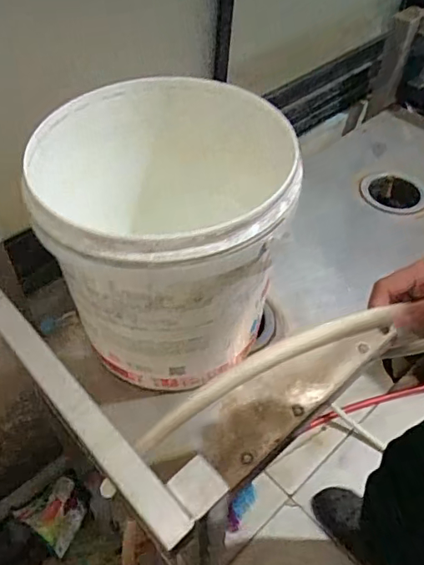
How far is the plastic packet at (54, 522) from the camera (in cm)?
124.3
